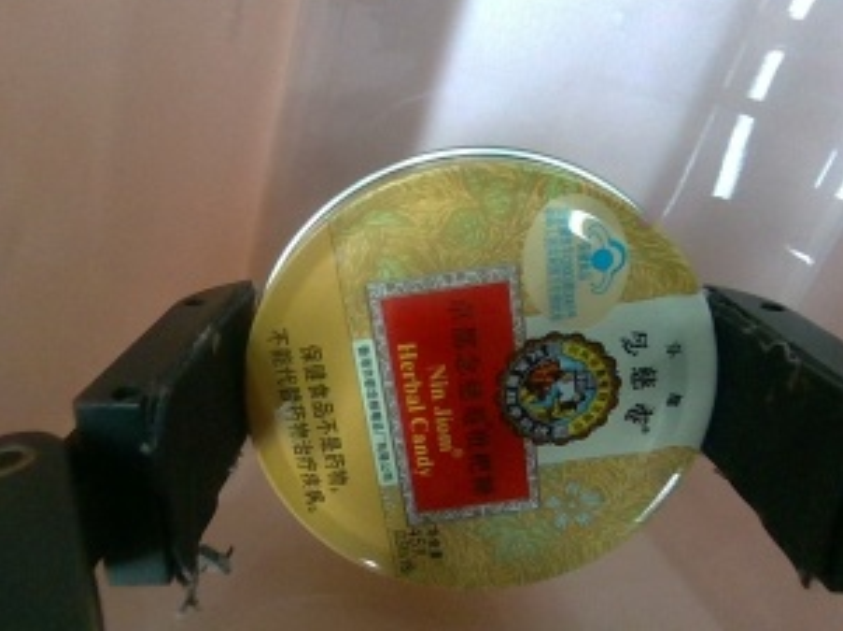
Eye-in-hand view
<question>The round tin at (483, 351) is how far from the camera?</question>
<answer>Its depth is about 0.083 metres.</answer>
<question>Exceeds 0.1 metres in width: the round tin at (483, 351)?</question>
<answer>no</answer>
